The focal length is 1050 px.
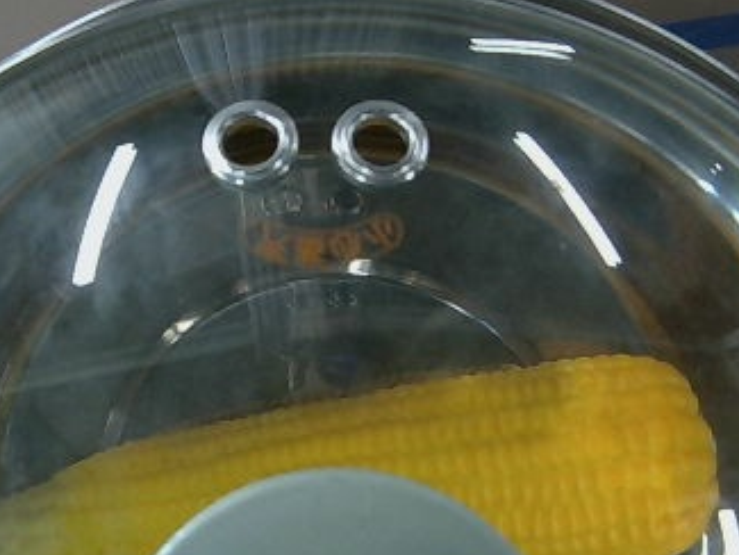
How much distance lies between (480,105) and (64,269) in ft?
0.31

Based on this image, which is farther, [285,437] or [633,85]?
[285,437]

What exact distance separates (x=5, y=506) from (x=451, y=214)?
0.12 meters

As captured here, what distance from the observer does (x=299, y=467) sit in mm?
237

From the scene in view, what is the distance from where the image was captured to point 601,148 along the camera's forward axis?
213 mm

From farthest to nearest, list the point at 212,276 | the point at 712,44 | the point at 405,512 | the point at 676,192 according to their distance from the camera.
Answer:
the point at 712,44
the point at 212,276
the point at 676,192
the point at 405,512

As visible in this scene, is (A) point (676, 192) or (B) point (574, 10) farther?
(A) point (676, 192)

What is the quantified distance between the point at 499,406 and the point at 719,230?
60mm

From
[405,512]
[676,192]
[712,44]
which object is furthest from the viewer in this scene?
[712,44]

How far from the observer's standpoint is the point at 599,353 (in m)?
0.24

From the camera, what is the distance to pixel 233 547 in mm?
149

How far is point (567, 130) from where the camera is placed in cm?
21.3

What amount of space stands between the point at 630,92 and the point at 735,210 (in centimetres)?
3.1

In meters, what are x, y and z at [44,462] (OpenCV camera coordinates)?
(-0.075, 0.043, 0.237)

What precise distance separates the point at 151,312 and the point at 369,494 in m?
0.10

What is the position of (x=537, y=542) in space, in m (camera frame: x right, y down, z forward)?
(0.036, 0.058, 0.234)

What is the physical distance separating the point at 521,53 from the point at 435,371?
0.08 metres

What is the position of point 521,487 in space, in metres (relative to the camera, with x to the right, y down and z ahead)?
(0.033, 0.046, 0.233)

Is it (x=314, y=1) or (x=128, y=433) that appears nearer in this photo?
(x=314, y=1)

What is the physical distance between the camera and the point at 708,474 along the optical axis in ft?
0.78

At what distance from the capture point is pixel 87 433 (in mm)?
241

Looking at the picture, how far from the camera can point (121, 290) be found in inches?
9.16

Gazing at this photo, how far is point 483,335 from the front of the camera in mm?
245
